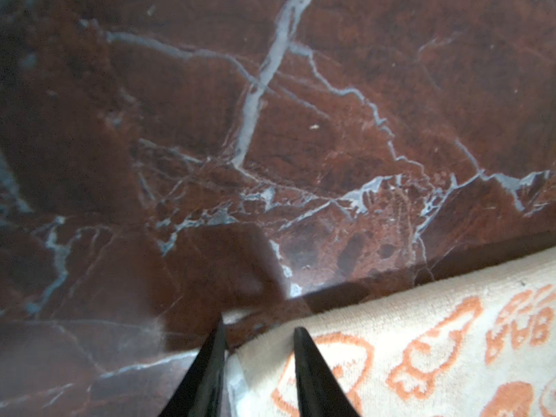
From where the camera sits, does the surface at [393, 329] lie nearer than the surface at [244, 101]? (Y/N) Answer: N
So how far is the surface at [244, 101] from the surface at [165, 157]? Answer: From the surface at [244, 101] to the surface at [165, 157] it is 3.2 cm.
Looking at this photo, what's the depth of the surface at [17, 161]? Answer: The surface at [17, 161] lies at roughly 6.3 cm from the camera.
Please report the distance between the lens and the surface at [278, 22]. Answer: The camera sees the surface at [278, 22] at a depth of 7.7 cm.
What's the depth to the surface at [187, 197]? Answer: The depth at the surface at [187, 197] is 8.0 cm.
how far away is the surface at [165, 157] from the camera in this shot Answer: In this image, the depth of the surface at [165, 157] is roughly 7.5 cm.
